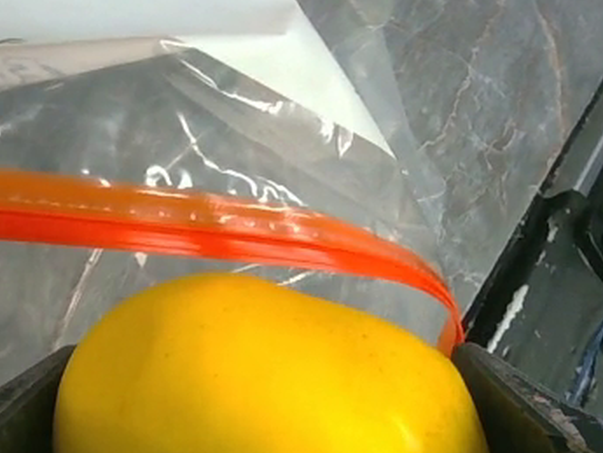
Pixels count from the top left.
What distance separates the point at [110, 396] from the point at [324, 432]?
[A] 2 centimeters
[B] 3 centimeters
-> B
is the point at [32, 270] nearer to camera compared to the point at [353, 380]
[A] Yes
[B] No
-> B
need distance the point at [353, 380] to the point at [296, 389]
Roughly is fine.
-> 1 centimeter
How far off is the point at [364, 348] from whoever took this picture?
[A] 7 centimeters
[B] 15 centimeters
[C] 10 centimeters
-> C
